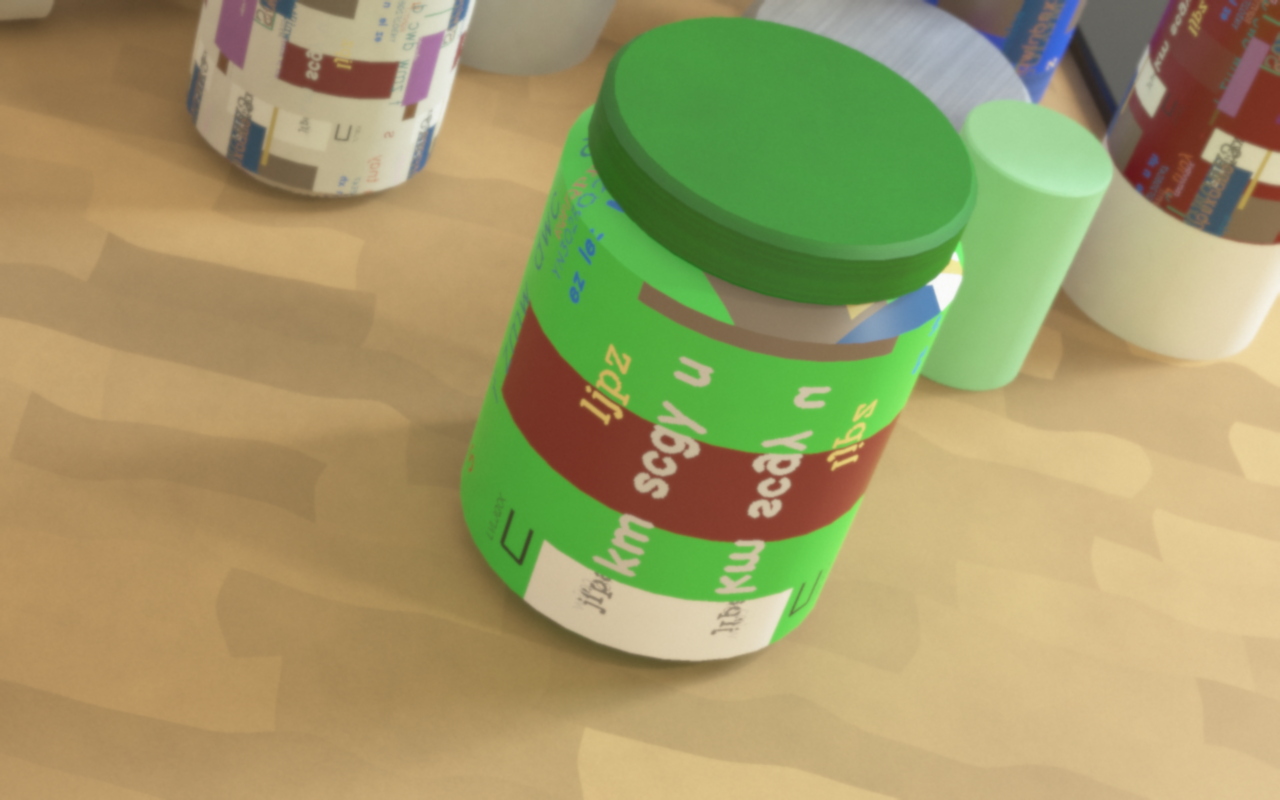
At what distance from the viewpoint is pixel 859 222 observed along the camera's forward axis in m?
0.500

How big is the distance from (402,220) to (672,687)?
0.517 feet

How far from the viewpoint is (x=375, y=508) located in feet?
1.887

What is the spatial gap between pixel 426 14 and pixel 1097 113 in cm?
25.2

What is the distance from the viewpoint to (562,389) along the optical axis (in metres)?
0.527

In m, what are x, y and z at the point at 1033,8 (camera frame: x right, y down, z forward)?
(0.111, -0.111, 0.745)

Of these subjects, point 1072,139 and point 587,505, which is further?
point 1072,139

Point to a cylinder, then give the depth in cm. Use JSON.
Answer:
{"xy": [1015, 237], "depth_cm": 63.4}

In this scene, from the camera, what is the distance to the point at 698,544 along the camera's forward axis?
1.753 ft

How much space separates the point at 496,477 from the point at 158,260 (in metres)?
0.115

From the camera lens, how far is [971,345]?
65.6cm

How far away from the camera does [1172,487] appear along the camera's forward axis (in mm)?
659

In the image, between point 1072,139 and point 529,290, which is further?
point 1072,139

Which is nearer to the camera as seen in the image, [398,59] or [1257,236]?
[398,59]

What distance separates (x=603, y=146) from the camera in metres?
0.508

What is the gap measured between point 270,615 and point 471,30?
0.219 metres

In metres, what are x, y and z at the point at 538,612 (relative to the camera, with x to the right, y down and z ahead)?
(-0.022, 0.046, 0.565)

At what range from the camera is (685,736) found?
54.9 cm
